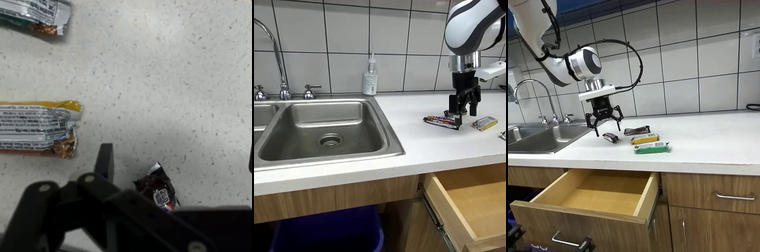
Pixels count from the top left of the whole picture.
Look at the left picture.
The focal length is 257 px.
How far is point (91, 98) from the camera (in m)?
0.215
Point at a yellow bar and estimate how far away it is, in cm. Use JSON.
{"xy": [6, 122], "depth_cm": 19.5}
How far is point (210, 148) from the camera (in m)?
0.212
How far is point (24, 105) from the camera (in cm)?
19.6
